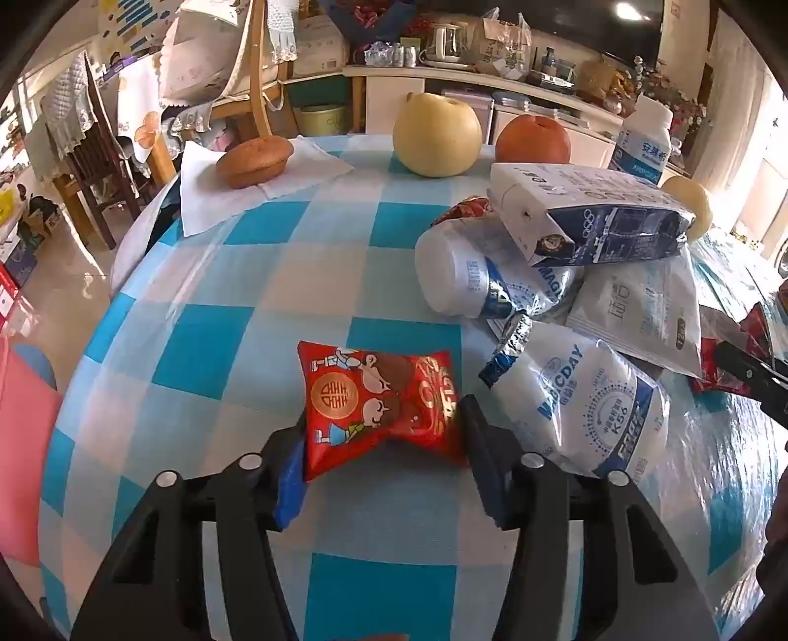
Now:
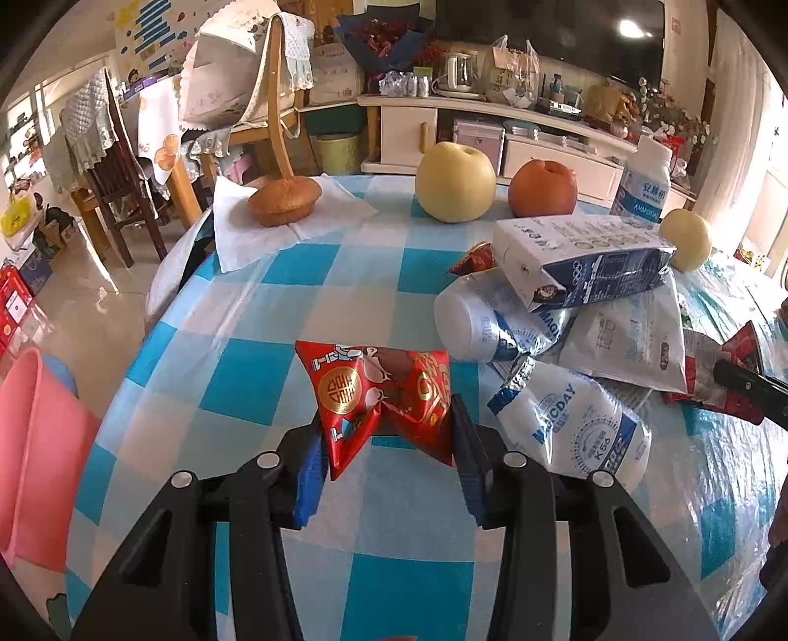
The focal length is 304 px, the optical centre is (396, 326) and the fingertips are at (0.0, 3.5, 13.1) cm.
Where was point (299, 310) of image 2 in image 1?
[262, 270]
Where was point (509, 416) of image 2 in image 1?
[507, 388]
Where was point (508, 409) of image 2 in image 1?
[505, 379]
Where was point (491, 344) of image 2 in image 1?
[478, 295]
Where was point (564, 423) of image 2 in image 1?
[572, 392]
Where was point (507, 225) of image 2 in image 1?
[506, 167]
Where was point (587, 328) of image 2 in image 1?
[597, 292]
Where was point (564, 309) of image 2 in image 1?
[570, 267]
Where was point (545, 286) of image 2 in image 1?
[550, 236]
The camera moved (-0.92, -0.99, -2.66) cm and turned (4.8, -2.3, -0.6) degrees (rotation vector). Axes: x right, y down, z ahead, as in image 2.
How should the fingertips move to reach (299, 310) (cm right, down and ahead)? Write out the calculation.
Same point in image 1: (262, 270)
Lens distortion: too large to triangulate
Depth by eye ≈ 21.0 cm
Right of the camera ≈ -6.9 cm
Down from the camera ≈ -1.1 cm
Offset = (right, down, depth) - fingertips = (-6.9, -1.1, 21.0) - (0.0, 3.5, 13.1) = (-6.9, -4.6, 7.9) cm
Between the fingers? no
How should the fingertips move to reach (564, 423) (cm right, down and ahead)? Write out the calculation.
Same point in image 1: (572, 392)
Lens distortion: too large to triangulate
Depth by eye ≈ 12.8 cm
Right of the camera ≈ 8.3 cm
Down from the camera ≈ 4.8 cm
Offset = (right, down, depth) - fingertips = (8.3, 4.8, 12.8) - (0.0, 3.5, 13.1) = (8.3, 1.3, -0.3) cm
Between the fingers? no
